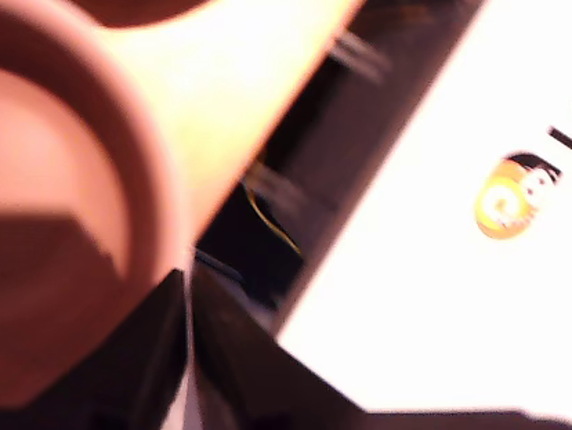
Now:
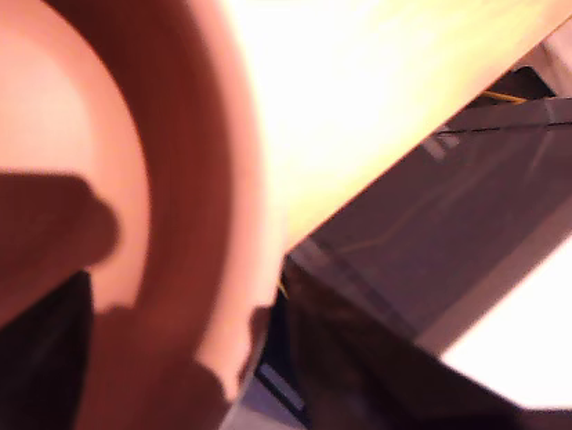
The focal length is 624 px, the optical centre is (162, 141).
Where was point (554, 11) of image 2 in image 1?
out of view
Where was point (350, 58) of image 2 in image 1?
[231, 53]
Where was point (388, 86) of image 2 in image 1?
[264, 64]
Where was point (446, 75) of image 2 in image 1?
[303, 45]
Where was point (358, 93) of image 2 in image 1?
[244, 75]
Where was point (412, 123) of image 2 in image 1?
[288, 85]
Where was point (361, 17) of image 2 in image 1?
[230, 21]
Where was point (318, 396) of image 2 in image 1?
on the gripper
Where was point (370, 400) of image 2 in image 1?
on the gripper
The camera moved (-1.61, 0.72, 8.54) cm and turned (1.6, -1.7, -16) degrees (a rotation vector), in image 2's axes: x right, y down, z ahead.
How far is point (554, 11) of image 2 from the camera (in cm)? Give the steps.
Match in image 1: out of view, so can't triangulate
Depth by eye ≈ 24.1 cm
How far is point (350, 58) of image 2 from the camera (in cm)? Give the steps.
Match in image 1: (231, 53)
Lens distortion: small
Without the rotation = (231, 53) rotated by (-1.6, 1.7, 16) degrees = (269, 95)
Shift in x = 269 - 350 = -81 px
Pixels from centre = 269 - 162 = 107 px
Depth = (focal length * move right - pixels from centre * move ahead) / shift = (624 * (-1.61) - 107 * 8.54) / (-81) = (-1004.64 - 913.78) / (-81) = -1918.42 / (-81) = 23.7 cm
